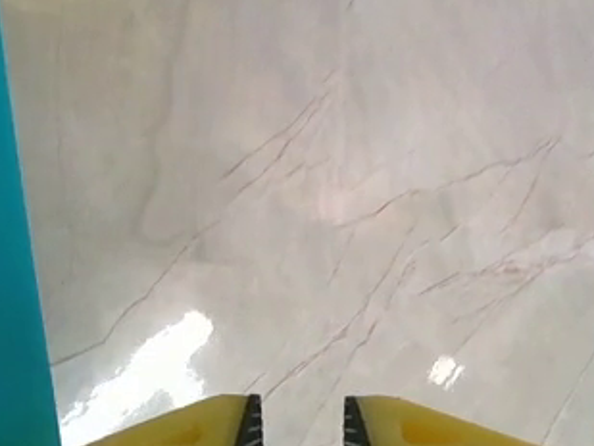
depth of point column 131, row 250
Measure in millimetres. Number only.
125
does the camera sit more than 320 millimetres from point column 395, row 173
no
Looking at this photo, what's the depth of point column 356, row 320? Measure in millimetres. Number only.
165
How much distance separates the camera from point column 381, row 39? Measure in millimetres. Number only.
170
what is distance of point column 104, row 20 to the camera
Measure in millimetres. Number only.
120
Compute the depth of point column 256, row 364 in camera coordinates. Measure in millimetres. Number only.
145
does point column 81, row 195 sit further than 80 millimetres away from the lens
yes
